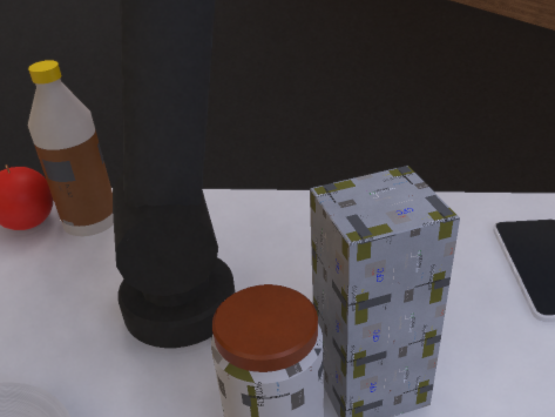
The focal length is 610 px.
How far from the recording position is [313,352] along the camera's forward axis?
0.383 metres

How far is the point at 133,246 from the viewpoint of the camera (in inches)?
19.96

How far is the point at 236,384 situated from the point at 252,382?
0.045 feet

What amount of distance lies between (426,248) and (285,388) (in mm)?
128

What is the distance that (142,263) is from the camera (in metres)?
0.519

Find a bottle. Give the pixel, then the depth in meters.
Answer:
[69,154], 0.673 meters

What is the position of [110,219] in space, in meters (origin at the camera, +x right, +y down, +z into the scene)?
(-0.202, 0.014, 0.743)

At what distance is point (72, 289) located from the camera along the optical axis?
65.4cm

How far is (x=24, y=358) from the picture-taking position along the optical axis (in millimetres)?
574

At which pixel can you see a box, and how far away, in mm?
(380, 290), 409 mm

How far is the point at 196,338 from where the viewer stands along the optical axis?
56.9 cm

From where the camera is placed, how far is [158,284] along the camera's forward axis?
53.5cm

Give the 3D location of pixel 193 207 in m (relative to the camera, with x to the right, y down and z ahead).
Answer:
(-0.072, 0.000, 0.523)

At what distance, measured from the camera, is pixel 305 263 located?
66.7 centimetres

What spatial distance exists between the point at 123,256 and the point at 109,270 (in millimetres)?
179

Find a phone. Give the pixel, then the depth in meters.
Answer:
(552, 271), 0.621 meters

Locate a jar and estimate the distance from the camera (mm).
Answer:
(271, 385), 370 mm
